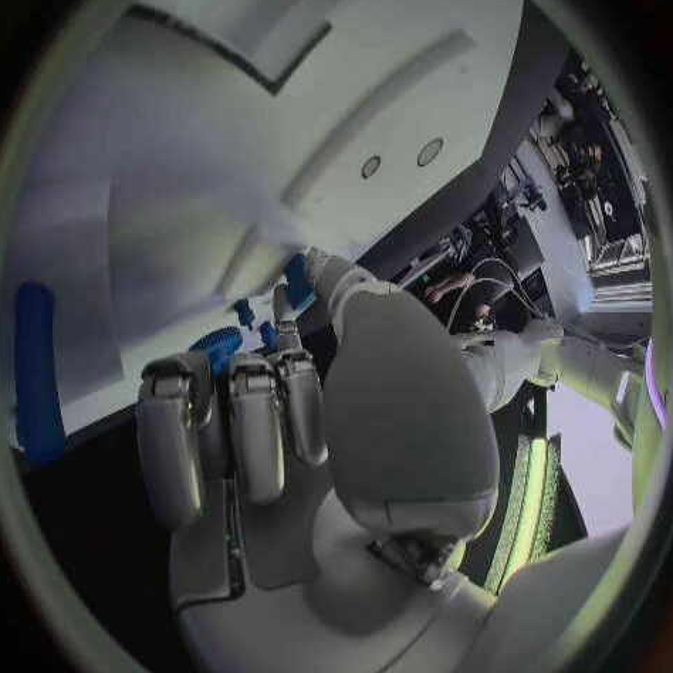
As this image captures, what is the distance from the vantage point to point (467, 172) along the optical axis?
0.176 meters

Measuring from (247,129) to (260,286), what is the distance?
96mm

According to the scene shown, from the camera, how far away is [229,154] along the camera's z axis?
1.79 inches

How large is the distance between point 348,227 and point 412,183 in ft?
0.197

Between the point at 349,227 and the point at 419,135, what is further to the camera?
the point at 349,227

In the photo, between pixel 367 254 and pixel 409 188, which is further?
pixel 367 254

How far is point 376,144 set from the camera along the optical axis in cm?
7.3

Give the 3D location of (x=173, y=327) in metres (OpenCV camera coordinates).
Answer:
(-0.113, -0.005, 0.104)

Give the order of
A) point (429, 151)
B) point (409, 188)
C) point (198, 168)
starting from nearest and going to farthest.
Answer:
point (198, 168), point (429, 151), point (409, 188)

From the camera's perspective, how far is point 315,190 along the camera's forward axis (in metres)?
0.083

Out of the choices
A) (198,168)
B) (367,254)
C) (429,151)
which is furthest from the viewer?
(367,254)

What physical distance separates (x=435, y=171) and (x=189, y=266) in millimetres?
180

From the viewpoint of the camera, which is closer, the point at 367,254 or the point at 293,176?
the point at 293,176

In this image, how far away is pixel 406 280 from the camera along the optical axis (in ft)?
5.066

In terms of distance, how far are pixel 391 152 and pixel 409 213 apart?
0.392 ft

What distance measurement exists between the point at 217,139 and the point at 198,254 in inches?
1.95

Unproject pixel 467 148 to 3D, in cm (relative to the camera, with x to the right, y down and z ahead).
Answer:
(11.4, -12.9, 11.1)

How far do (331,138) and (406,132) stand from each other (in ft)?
0.138

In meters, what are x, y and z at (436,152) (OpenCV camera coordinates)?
(0.070, -0.102, 0.099)

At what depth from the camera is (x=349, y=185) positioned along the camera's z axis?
0.093m

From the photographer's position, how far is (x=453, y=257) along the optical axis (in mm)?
1318

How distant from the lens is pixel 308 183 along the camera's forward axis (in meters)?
0.078

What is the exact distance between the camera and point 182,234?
0.191 feet
